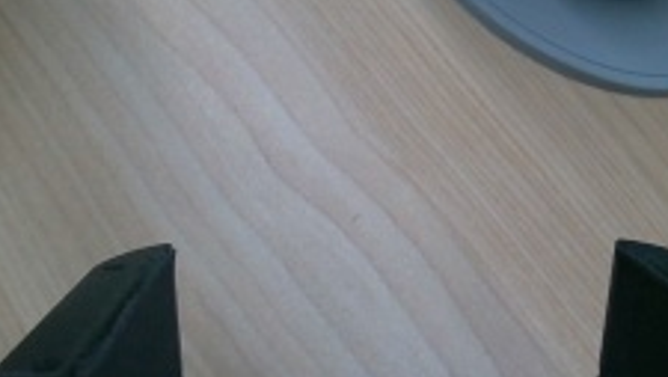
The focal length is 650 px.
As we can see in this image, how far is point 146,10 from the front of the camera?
183mm

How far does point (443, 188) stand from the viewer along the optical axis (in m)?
0.18

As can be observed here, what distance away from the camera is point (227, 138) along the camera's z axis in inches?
6.73

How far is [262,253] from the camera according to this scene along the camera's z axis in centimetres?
15.9

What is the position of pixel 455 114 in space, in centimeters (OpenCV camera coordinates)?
(3.7, -2.2, 19.6)

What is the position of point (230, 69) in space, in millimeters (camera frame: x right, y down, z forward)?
(-29, -32, 182)

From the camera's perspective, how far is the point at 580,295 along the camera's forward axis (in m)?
0.18

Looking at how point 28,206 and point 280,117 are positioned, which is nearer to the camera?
point 28,206

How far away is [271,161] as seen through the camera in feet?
0.56

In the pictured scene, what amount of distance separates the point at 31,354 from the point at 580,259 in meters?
0.16

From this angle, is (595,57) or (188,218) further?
(595,57)

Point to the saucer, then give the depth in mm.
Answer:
(586,16), 228 mm

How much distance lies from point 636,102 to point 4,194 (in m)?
0.20

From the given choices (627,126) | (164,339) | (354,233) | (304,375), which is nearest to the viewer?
(164,339)

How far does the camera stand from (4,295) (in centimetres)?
13.8

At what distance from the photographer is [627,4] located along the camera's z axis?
237 millimetres

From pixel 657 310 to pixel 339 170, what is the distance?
103 millimetres

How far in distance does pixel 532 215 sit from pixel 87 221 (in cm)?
12.1
